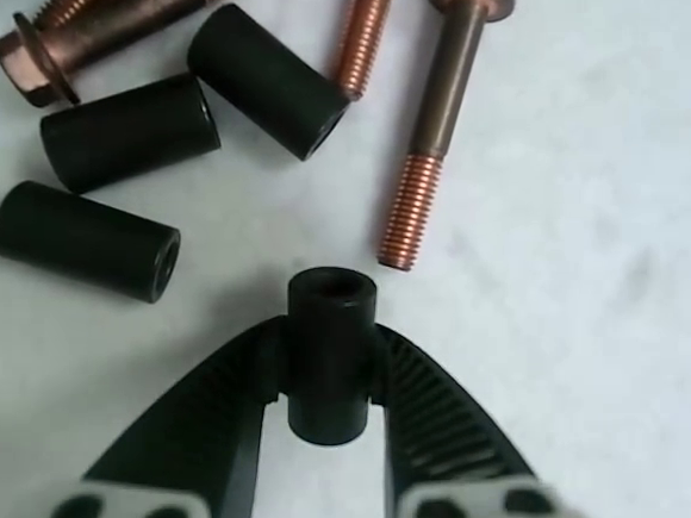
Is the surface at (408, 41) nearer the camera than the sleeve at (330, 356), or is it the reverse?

the sleeve at (330, 356)

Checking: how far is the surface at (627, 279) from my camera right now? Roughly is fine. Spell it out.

one hundred forty-two millimetres

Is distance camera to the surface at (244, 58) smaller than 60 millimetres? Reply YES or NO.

NO

